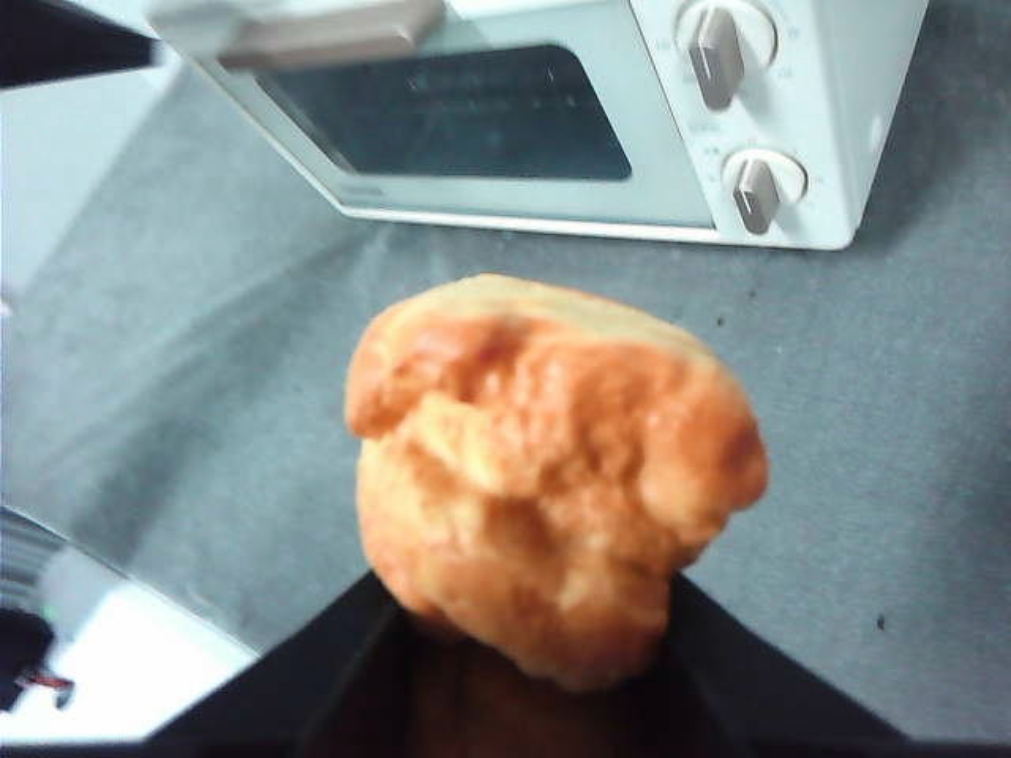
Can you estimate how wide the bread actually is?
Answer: about 1.9 inches
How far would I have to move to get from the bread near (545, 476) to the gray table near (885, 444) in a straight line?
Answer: about 11.4 inches
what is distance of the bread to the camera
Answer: about 3.0 inches
